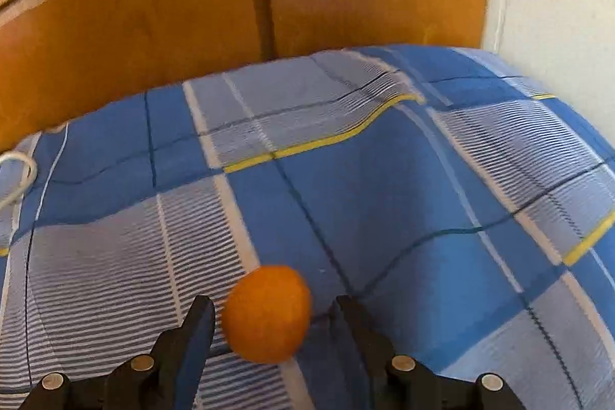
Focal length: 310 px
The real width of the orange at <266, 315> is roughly 1.3 in.
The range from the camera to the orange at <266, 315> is 4.1 in.
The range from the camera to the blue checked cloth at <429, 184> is 5.7 in.
